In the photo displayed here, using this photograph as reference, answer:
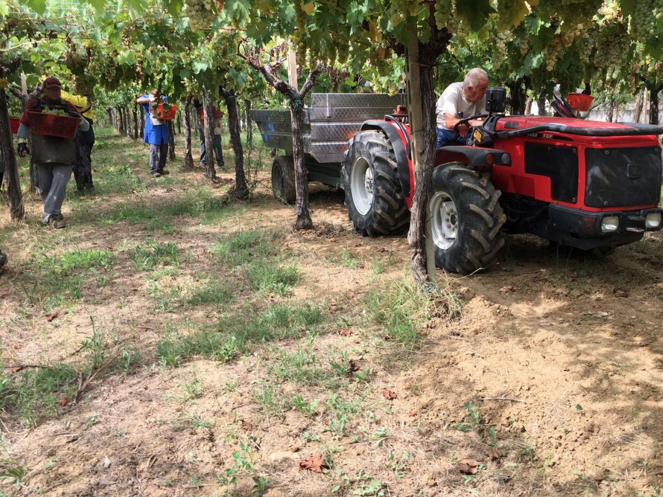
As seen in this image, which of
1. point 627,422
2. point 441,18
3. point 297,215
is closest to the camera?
point 441,18

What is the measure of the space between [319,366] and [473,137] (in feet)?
9.41

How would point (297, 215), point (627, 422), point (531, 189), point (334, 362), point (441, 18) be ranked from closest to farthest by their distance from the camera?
1. point (441, 18)
2. point (627, 422)
3. point (334, 362)
4. point (531, 189)
5. point (297, 215)

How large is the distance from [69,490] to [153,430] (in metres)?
0.51

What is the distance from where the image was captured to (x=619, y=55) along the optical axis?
4.29m

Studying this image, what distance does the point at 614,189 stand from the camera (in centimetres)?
435

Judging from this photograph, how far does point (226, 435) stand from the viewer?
293 cm

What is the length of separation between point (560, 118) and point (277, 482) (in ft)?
13.7

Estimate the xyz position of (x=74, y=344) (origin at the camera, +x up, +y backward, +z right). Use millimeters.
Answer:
(-694, -4050, -1862)

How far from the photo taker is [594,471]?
2.63m

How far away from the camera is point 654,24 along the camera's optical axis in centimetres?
259

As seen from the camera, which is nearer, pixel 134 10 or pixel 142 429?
pixel 134 10

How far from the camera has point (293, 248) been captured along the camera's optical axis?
6.35 metres

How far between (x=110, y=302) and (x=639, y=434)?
4076 mm

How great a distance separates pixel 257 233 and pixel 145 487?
4482mm

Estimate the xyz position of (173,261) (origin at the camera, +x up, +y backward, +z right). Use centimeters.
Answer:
(-14, -589, -167)

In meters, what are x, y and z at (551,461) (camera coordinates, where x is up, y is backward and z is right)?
(-1.03, -2.70, 1.07)

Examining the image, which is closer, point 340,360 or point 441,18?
point 441,18

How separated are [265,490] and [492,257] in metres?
3.18

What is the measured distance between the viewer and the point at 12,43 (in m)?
7.39

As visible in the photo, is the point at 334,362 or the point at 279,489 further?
the point at 334,362

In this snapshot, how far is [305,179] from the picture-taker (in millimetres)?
6953

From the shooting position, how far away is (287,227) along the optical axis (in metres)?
7.27
